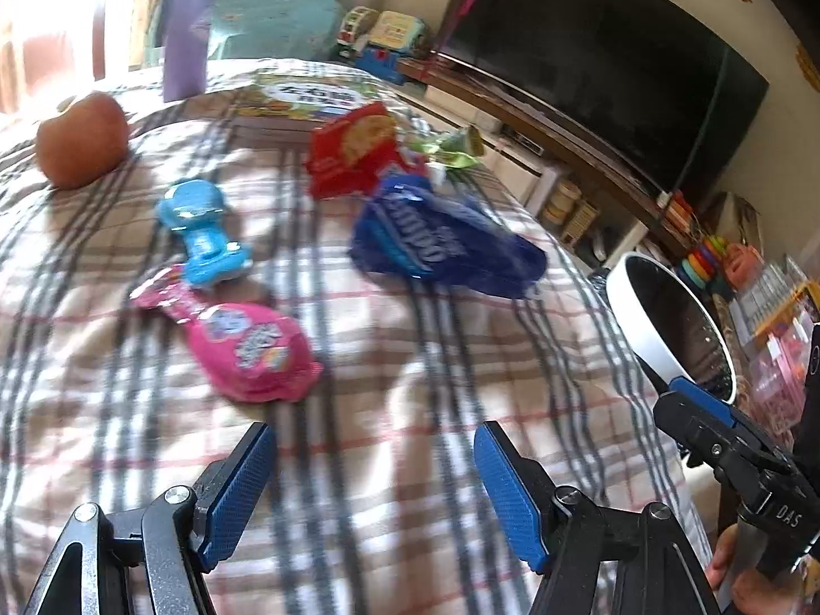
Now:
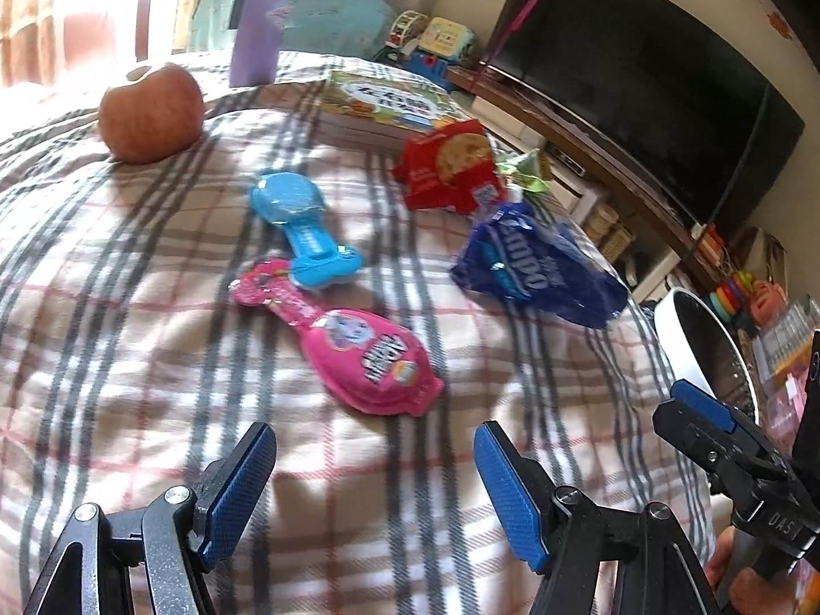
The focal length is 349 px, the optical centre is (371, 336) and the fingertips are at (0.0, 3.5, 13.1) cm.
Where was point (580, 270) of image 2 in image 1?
[485, 237]
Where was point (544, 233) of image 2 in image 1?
[437, 203]
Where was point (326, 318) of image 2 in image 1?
[209, 313]
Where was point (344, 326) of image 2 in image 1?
[222, 319]
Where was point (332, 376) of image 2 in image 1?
[212, 367]
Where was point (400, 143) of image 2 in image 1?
[311, 136]
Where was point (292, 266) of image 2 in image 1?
[185, 268]
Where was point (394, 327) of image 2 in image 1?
[275, 315]
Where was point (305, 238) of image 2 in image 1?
[200, 240]
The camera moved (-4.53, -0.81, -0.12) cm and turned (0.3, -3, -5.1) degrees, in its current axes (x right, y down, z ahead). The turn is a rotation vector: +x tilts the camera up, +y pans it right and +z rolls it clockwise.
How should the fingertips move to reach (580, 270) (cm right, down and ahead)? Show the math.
In image 1: (485, 237)
Lens distortion: too large to triangulate
Estimated depth: about 16.5 cm
Right of the camera: about 11.5 cm
Down from the camera: about -3.7 cm
Offset = (right, down, depth) - fingertips = (11.5, -3.7, 16.5) - (0.0, 3.5, 13.1) = (11.5, -7.2, 3.4) cm
Is that point where the fingertips would close? no
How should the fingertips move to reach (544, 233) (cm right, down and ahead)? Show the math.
In image 1: (437, 203)
Lens distortion: too large to triangulate
Estimated depth: about 16.5 cm
Right of the camera: about 9.3 cm
Down from the camera: about -5.6 cm
Offset = (right, down, depth) - fingertips = (9.3, -5.6, 16.5) - (0.0, 3.5, 13.1) = (9.3, -9.1, 3.4) cm
Is that point where the fingertips would close? no
